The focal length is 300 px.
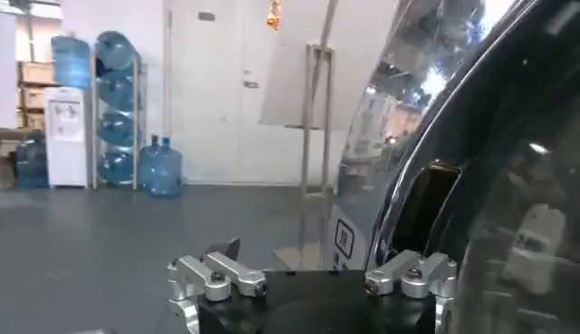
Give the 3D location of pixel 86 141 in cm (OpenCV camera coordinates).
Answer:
(-183.7, -28.1, 263.8)

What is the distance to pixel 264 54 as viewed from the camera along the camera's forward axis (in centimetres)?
324.5

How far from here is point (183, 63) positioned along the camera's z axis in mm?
3070

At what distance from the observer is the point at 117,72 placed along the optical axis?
263.3 cm

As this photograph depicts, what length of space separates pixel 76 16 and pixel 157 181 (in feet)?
5.83

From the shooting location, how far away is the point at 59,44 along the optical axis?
257.7cm

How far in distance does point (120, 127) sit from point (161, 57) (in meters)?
0.85

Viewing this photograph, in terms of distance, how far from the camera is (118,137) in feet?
8.90

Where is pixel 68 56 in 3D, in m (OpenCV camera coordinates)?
(-1.975, -1.016, 2.603)

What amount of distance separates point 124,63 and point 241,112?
1.16 m

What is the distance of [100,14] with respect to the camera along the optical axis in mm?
2835

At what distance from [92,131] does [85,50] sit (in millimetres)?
724

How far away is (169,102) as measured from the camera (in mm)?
3080

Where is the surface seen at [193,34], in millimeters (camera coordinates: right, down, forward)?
(-1026, -1420, 3057)

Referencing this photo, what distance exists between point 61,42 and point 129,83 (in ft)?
2.09

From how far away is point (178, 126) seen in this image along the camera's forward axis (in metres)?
3.13

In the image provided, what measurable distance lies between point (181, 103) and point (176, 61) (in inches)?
16.51

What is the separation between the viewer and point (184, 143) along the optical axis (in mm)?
3153
